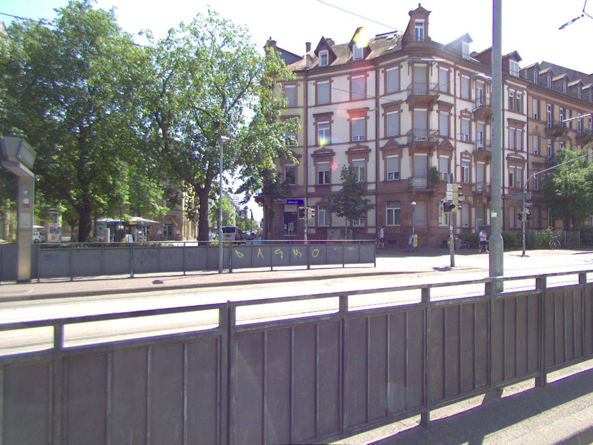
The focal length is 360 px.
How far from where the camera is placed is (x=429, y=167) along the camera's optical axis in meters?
28.8

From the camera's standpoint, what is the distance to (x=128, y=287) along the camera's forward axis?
8.80 metres

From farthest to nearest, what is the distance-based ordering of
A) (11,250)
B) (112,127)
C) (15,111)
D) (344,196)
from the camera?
(344,196) → (112,127) → (15,111) → (11,250)

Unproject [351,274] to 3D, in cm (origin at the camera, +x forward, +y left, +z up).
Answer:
(1154, -177, -158)

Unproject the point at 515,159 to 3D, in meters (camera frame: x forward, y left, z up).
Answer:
(35.11, -21.68, 6.02)

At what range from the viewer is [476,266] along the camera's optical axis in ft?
46.6

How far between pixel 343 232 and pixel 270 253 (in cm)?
1695

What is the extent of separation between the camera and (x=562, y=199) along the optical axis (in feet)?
107

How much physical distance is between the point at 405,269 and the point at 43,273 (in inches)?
424

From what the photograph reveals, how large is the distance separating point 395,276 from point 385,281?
124 cm

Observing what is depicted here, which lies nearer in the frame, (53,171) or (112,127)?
(53,171)

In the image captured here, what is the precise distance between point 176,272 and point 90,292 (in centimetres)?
320

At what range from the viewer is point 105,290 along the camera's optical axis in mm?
8518

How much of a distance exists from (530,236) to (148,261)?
99.8ft

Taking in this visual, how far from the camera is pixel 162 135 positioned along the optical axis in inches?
759

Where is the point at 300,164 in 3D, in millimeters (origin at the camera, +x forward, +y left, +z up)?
(34434, -395, 5264)

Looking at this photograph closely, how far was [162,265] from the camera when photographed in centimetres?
1095

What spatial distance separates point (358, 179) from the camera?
106ft

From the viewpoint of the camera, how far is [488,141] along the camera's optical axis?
3.11m

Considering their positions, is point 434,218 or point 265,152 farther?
point 434,218

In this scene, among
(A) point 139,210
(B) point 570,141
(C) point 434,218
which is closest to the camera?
(C) point 434,218

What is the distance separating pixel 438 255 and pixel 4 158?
18.8 metres

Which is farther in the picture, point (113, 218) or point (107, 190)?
point (113, 218)
